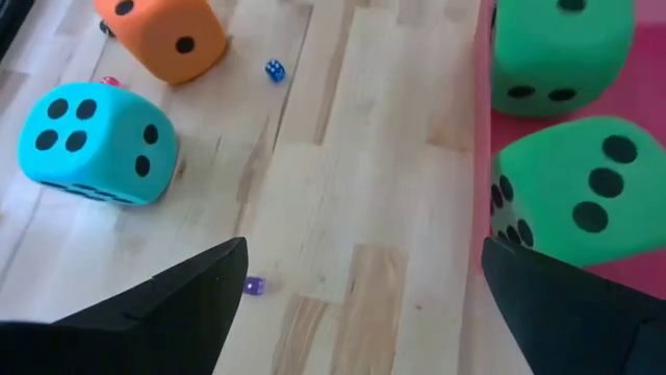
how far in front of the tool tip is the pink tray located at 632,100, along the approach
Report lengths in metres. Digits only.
0.182
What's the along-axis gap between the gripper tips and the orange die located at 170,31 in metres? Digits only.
0.218
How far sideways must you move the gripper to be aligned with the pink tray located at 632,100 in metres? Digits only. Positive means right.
0.228
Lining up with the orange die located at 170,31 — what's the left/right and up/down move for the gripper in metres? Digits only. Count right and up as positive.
(-0.153, 0.085)
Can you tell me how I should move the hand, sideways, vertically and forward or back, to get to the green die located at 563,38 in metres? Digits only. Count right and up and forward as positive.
(0.131, 0.074, 0.132)
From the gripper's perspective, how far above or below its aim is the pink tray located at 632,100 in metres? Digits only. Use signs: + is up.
0.032
